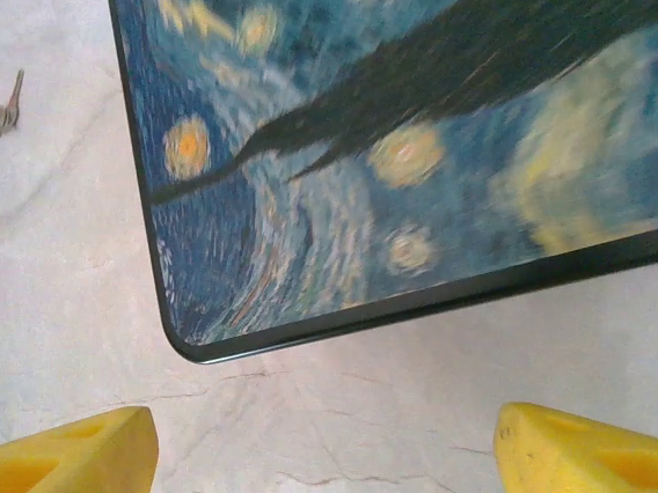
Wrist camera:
Input: Tell me which of pixel (196, 348) and the key seen at (1, 116) is more distant from the lens. Tell me briefly.
Output: Looks like the key seen at (1, 116).
Input: What's the z-distance of pixel (386, 395) from the camera? Tell me briefly.
Output: Maybe 18.6cm.
Input: Estimate the camera's range to pixel (41, 487). Tell me briefly.
Output: It's 6.0cm away.
